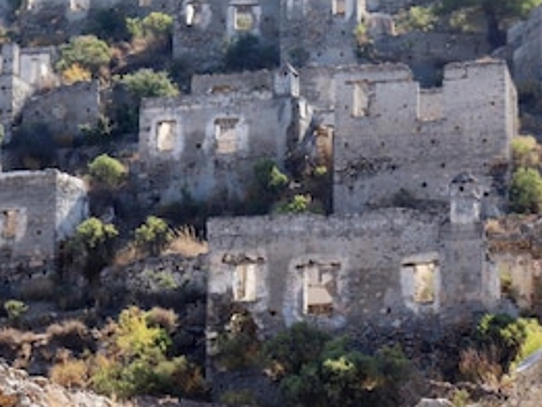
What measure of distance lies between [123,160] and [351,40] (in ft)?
32.0

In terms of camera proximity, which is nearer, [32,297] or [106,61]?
[32,297]

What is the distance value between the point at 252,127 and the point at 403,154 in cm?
485

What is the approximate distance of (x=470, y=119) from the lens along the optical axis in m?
42.0

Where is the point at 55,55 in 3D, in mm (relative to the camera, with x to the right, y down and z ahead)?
(-6717, -4619, 57406)

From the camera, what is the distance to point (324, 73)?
50.3m

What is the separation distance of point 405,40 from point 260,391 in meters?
23.0

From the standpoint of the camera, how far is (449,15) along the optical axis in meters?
56.9

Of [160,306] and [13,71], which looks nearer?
[160,306]

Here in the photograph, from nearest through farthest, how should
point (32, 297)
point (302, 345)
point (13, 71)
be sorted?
point (302, 345) < point (32, 297) < point (13, 71)

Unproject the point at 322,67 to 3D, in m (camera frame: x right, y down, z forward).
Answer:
(1.41, -3.72, 50.78)

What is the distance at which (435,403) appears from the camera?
32.2 feet

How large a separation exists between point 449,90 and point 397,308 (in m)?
8.94

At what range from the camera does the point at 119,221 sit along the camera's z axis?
4394cm

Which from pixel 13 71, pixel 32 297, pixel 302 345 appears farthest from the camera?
pixel 13 71

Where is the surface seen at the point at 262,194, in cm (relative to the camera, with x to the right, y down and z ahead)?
(-20, -22, 4341)

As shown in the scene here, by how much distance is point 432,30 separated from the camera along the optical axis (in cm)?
5611

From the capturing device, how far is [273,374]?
3378 centimetres

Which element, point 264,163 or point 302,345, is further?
point 264,163

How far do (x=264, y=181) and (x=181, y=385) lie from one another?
1007 cm

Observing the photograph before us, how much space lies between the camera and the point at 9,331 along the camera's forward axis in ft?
125

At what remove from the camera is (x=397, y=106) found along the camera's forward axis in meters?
42.3

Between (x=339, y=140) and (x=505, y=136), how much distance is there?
12.3 ft
